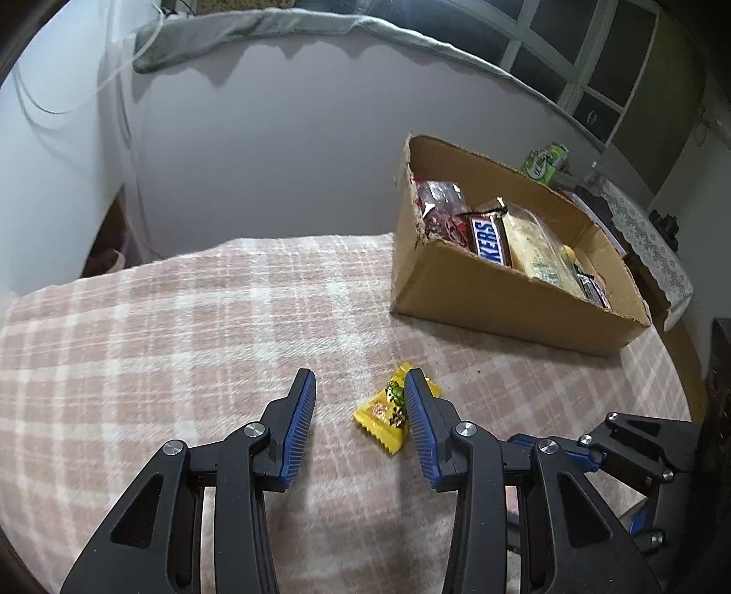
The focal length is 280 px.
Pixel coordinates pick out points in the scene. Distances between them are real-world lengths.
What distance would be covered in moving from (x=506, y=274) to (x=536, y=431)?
0.109 metres

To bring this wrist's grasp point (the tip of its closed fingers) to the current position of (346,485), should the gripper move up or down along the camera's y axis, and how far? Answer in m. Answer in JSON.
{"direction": "down", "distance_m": 0.050}

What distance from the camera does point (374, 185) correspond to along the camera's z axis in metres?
0.654

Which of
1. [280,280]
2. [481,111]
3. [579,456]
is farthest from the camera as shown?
[481,111]

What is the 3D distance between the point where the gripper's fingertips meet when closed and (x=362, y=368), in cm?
1.9

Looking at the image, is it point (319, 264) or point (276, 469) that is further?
point (319, 264)

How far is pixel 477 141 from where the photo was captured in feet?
2.024

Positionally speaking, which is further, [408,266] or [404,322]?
[404,322]

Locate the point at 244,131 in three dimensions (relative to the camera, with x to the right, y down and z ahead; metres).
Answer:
(-0.225, -0.334, 0.439)

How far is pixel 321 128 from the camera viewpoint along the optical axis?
0.489 meters

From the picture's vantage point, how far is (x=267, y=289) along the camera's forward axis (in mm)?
165

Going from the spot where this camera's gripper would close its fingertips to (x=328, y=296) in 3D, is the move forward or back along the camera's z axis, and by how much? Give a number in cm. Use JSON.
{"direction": "forward", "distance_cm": 4.2}

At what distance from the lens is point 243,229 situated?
2.048 ft

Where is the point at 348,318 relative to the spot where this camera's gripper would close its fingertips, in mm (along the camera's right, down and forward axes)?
(-7, -26, 36)

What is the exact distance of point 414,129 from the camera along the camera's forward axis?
549 millimetres

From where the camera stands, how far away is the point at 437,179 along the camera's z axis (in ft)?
0.839

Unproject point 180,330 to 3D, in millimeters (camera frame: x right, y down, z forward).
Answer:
(-102, 15, 135)

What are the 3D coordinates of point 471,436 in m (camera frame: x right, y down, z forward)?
(0.033, 0.040, 0.073)

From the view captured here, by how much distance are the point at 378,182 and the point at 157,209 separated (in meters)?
0.534

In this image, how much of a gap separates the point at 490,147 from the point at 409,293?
0.736 meters

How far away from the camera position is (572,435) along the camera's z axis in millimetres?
147

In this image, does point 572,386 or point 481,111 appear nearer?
point 572,386

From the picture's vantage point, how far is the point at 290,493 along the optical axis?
0.104 meters

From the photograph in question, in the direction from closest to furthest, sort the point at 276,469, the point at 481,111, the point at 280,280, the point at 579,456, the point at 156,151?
the point at 276,469
the point at 579,456
the point at 280,280
the point at 156,151
the point at 481,111

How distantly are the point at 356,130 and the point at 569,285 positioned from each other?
516mm

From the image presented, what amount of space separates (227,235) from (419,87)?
561 mm

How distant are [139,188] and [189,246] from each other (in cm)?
20.9
